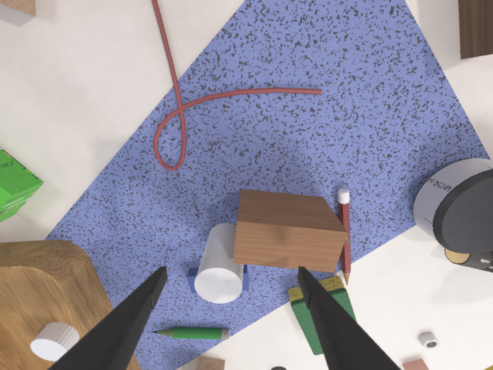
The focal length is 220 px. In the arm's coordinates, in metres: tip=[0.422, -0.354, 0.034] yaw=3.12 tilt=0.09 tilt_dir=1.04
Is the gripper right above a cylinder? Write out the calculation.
Cylinder: at (220, 266)
Spot straight below the gripper: (234, 255)
Error right in the image: about -0.012 m
Error up in the image: about -0.008 m
Image right, in the arm's axes = (cos(yaw), sin(yaw)) = (cos(3.12), sin(3.12)) = (-1.000, 0.022)
Image up, in the arm's axes = (-sin(yaw), cos(yaw)) = (-0.022, -1.000)
Move = error right * image right + error up * image up = -0.012 * (-1.000, 0.022) + (-0.008) * (-0.022, -1.000) = (0.012, 0.008) m
New position = tip + move = (0.422, -0.354) + (0.012, 0.008) = (0.434, -0.346) m
Length of the move = sqrt(0.012^2 + 0.008^2) = 0.014 m
Lined up (within 0.02 m)? 0.014 < 0.02, so yes
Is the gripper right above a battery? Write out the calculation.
Battery: at (472, 260)
Spot straight below the gripper: (234, 255)
Error right in the image: about 0.230 m
Error up in the image: about -0.026 m
Image right, in the arm's axes = (cos(yaw), sin(yaw)) = (cos(3.12), sin(3.12)) = (-1.000, 0.022)
Image up, in the arm's axes = (-sin(yaw), cos(yaw)) = (-0.022, -1.000)
Move = error right * image right + error up * image up = 0.230 * (-1.000, 0.022) + (-0.026) * (-0.022, -1.000) = (-0.229, 0.031) m
New position = tip + move = (0.422, -0.354) + (-0.229, 0.031) = (0.193, -0.323) m
Length of the move = sqrt((-0.229)^2 + 0.031^2) = 0.231 m
Lined up (within 0.02 m)? 0.231 >= 0.02, so no
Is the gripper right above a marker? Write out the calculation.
Marker: at (195, 333)
Spot straight below the gripper: (234, 255)
Error right in the image: about -0.056 m
Error up in the image: about -0.176 m
Image right, in the arm's axes = (cos(yaw), sin(yaw)) = (cos(3.12), sin(3.12)) = (-1.000, 0.022)
Image up, in the arm's axes = (-sin(yaw), cos(yaw)) = (-0.022, -1.000)
Move = error right * image right + error up * image up = -0.056 * (-1.000, 0.022) + (-0.176) * (-0.022, -1.000) = (0.060, 0.175) m
New position = tip + move = (0.422, -0.354) + (0.060, 0.175) = (0.482, -0.179) m
Length of the move = sqrt(0.060^2 + 0.175^2) = 0.185 m
Lined up (within 0.02 m)? 0.185 >= 0.02, so no
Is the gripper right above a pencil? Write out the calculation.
Pencil: at (346, 223)
Spot straight below the gripper: (234, 255)
Error right in the image: about 0.108 m
Error up in the image: about 0.002 m
Image right, in the arm's axes = (cos(yaw), sin(yaw)) = (cos(3.12), sin(3.12)) = (-1.000, 0.022)
Image up, in the arm's axes = (-sin(yaw), cos(yaw)) = (-0.022, -1.000)
Move = error right * image right + error up * image up = 0.108 * (-1.000, 0.022) + 0.002 * (-0.022, -1.000) = (-0.108, 0.000) m
New position = tip + move = (0.422, -0.354) + (-0.108, 0.000) = (0.314, -0.354) m
Length of the move = sqrt((-0.108)^2 + 0.000^2) = 0.108 m
Lined up (within 0.02 m)? 0.108 >= 0.02, so no
